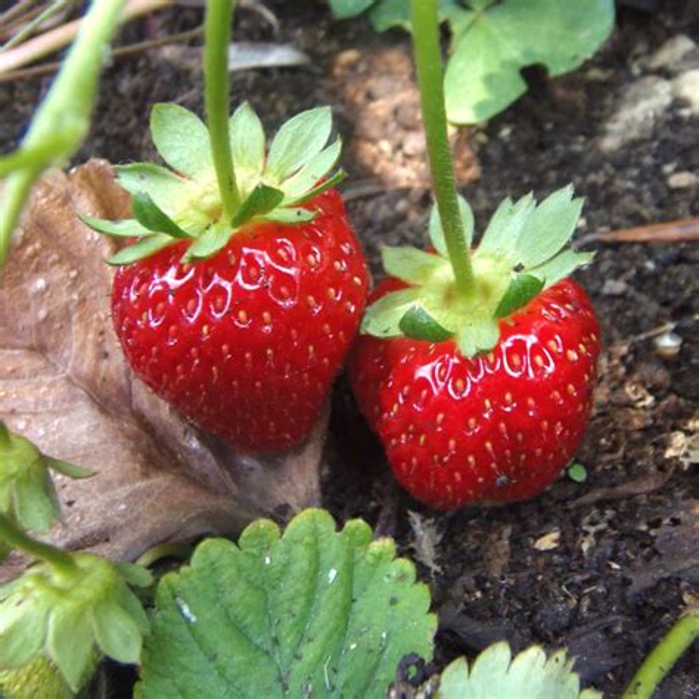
estimated width of the large red strawberry seen at (239, 276): 30 mm
the strawberry crown seen at (198, 188) end-to-end length: 32 mm
